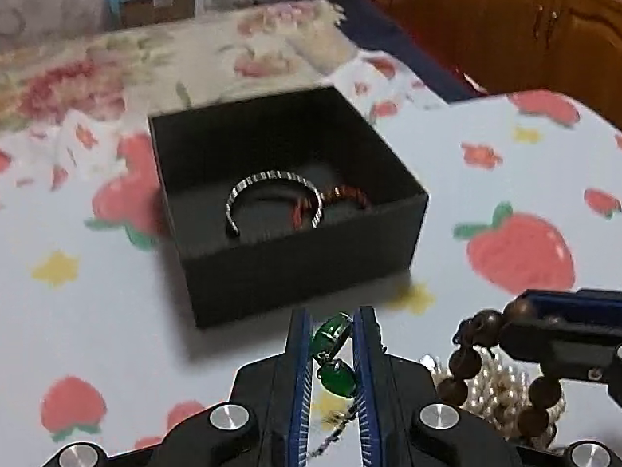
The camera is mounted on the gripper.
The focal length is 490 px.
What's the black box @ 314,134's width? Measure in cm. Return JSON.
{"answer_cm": 14.9}
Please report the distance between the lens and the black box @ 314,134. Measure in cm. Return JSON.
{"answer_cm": 34.5}
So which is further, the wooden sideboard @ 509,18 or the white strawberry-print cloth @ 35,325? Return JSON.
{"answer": "wooden sideboard"}
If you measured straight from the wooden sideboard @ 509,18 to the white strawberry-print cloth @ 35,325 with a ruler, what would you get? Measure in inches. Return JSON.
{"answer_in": 64.8}
